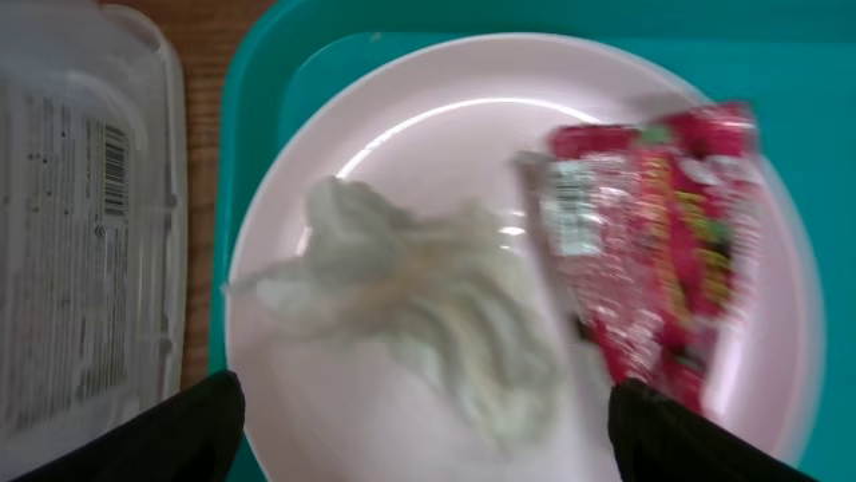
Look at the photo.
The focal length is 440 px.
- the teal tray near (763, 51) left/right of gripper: Right
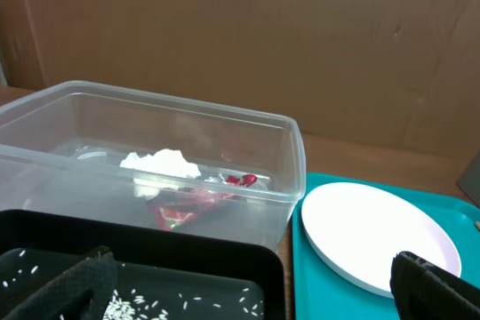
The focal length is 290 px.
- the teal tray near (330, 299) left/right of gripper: Right
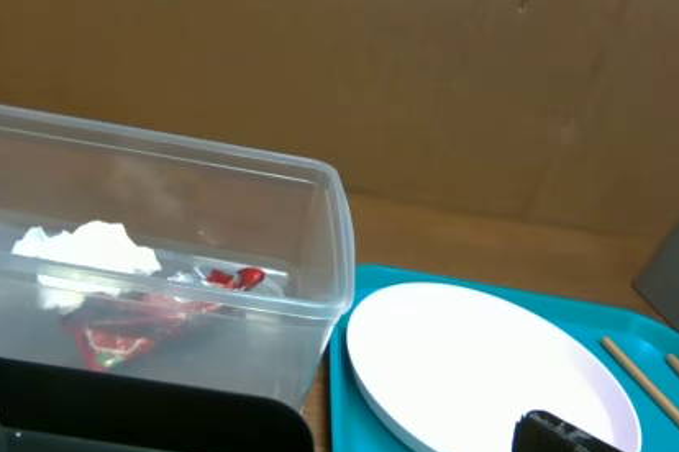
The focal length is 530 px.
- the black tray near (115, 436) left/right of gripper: Left
